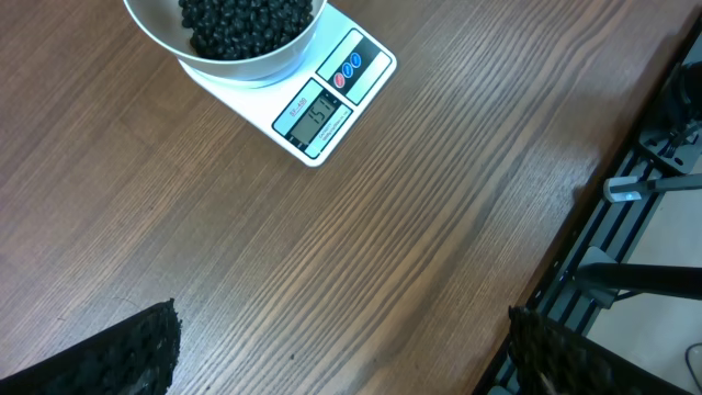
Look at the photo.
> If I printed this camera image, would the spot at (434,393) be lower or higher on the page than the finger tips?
The spot at (434,393) is lower in the camera image.
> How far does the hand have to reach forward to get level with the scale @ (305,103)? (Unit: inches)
11 inches along the approach axis.
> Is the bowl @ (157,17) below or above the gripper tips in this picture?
The bowl @ (157,17) appears above the gripper tips in the picture.
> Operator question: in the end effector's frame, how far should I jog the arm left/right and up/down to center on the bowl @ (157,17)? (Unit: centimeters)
Go 17 centimeters to the left and 8 centimeters up.
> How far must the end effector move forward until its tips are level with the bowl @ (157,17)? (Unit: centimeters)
Roughly 27 centimeters ahead of the tips.
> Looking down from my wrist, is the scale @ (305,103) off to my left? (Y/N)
Y.
